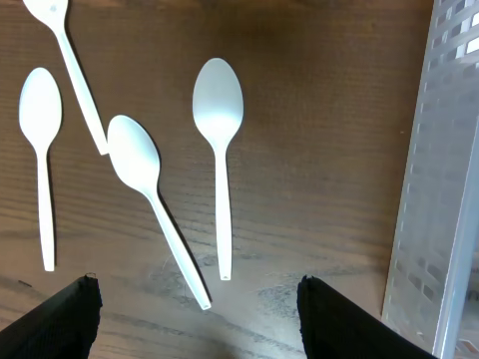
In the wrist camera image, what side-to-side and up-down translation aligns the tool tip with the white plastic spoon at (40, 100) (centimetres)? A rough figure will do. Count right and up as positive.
[-12, 2]
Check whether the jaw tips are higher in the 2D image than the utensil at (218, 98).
no
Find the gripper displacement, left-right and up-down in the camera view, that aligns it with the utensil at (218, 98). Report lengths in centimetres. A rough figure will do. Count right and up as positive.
[2, 2]
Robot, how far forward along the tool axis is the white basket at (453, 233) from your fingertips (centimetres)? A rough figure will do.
6
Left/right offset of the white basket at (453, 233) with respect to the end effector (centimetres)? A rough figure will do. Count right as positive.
12
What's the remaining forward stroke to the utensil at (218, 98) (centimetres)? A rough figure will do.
17
